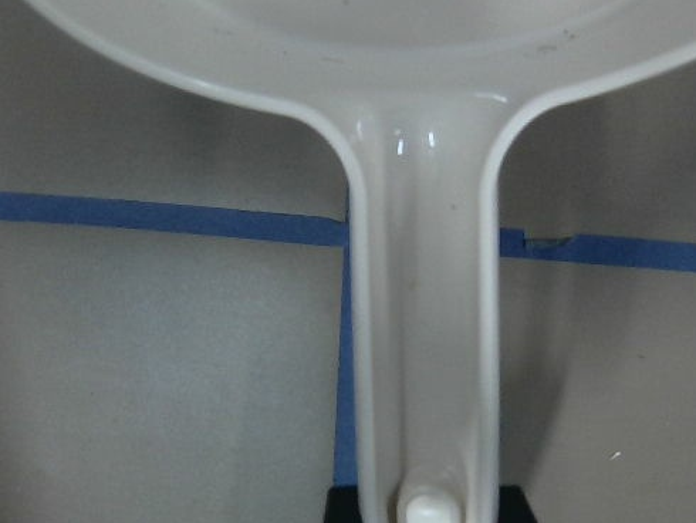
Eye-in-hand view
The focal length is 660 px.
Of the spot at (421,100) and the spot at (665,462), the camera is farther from the spot at (665,462).
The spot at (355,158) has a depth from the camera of 14 centimeters.
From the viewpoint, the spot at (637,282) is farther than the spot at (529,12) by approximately 3 centimeters.
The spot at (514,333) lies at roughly 22 centimeters from the camera.
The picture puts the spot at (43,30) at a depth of 21 centimeters.
